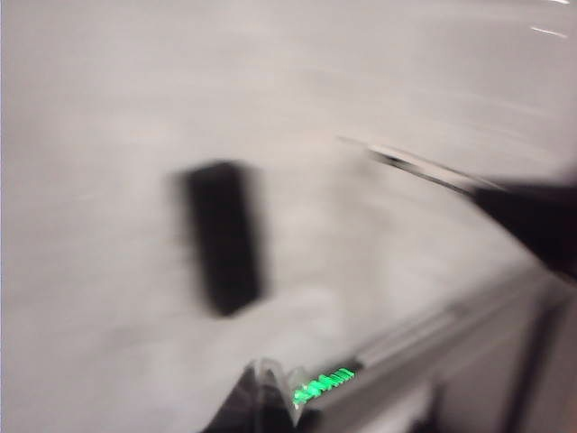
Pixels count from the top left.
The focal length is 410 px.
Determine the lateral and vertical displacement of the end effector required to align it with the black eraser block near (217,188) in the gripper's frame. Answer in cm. left: 4.8, down: 4.3
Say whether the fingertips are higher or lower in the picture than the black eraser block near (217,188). lower
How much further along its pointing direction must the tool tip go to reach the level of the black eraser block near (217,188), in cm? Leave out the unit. 19.8
